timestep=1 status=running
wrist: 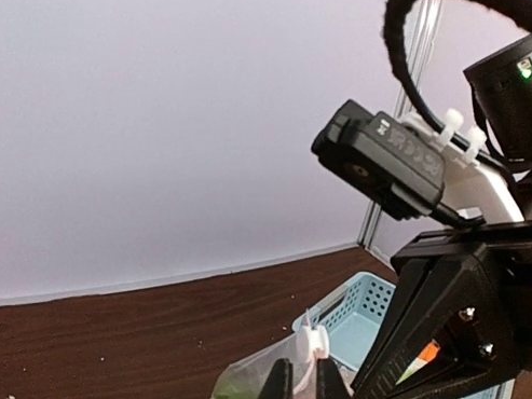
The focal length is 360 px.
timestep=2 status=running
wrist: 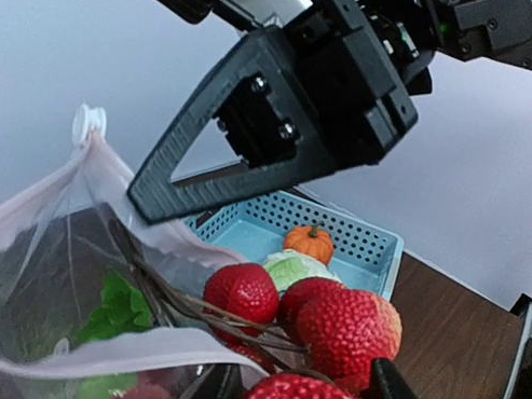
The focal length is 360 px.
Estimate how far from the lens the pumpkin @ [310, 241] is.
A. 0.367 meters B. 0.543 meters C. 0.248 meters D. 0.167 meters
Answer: B
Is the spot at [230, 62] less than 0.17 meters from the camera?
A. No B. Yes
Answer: B
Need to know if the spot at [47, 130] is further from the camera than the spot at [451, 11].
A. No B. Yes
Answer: B
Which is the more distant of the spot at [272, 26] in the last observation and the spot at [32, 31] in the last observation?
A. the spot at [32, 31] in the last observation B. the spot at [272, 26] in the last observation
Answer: A
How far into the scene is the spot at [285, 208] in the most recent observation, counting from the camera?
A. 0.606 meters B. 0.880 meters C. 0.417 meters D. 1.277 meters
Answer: A
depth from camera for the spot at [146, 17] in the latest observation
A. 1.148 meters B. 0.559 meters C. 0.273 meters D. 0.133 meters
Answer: B
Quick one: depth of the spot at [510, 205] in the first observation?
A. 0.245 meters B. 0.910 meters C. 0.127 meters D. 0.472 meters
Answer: C
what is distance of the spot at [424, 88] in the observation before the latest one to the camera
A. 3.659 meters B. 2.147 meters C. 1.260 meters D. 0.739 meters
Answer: D
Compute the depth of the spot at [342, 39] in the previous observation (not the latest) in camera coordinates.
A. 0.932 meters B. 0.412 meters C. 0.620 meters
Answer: C
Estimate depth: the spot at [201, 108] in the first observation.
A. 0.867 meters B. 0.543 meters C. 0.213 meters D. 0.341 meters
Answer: B
